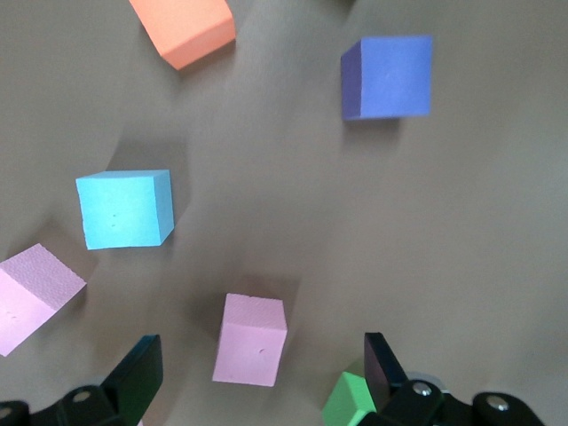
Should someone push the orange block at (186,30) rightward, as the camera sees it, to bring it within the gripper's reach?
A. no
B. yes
B
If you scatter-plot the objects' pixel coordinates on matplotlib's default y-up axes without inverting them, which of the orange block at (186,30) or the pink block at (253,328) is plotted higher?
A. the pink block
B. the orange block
A
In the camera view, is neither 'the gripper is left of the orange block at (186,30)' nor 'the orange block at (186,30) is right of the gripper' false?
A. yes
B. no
B
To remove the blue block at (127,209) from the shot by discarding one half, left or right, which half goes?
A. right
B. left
B
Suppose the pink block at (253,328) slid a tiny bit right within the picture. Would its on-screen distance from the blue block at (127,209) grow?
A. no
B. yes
B
